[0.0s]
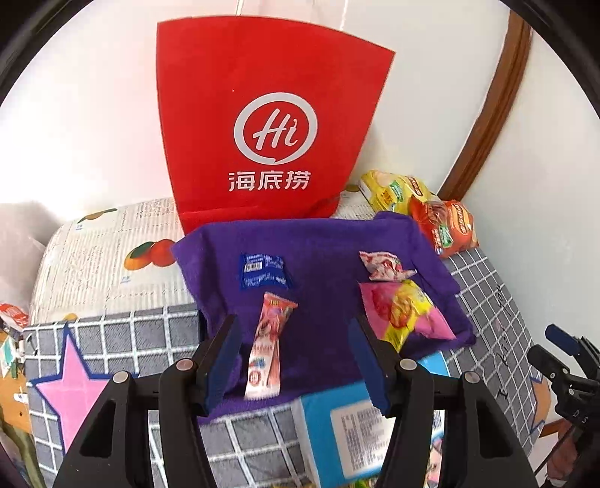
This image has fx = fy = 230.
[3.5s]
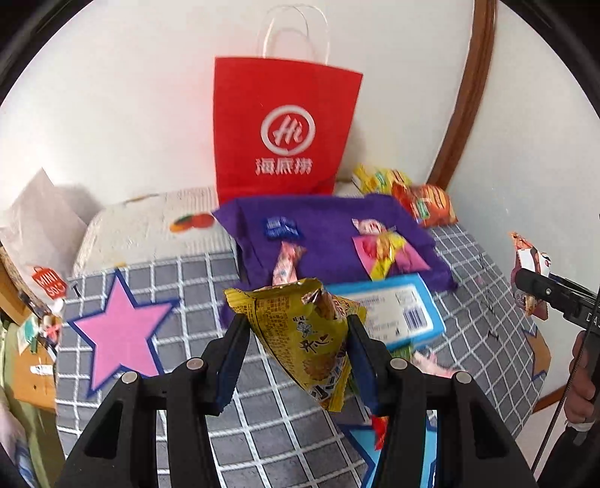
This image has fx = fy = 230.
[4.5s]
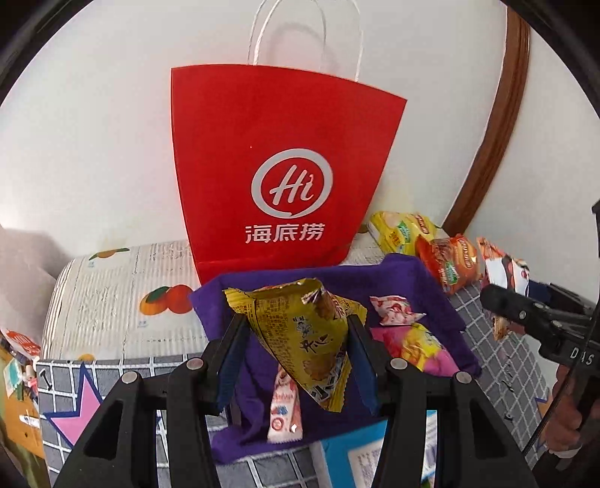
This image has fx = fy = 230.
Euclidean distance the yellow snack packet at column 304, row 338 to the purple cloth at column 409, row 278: 0.303m
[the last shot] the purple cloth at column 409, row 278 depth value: 0.343m
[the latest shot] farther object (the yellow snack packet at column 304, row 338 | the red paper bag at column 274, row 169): the red paper bag
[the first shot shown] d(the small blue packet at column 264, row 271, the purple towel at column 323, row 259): 0.086m
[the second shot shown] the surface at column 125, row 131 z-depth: 0.292m
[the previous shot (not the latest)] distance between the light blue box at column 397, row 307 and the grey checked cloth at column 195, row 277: 0.258m
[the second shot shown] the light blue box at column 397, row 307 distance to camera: 0.238m
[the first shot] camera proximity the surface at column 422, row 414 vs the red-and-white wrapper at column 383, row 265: the surface at column 422, row 414
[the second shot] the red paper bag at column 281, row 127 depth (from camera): 0.303m
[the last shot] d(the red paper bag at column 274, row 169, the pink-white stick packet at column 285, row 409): 0.222m
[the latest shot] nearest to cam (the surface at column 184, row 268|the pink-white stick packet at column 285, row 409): the pink-white stick packet at column 285, row 409
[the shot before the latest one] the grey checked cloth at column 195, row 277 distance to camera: 0.293m
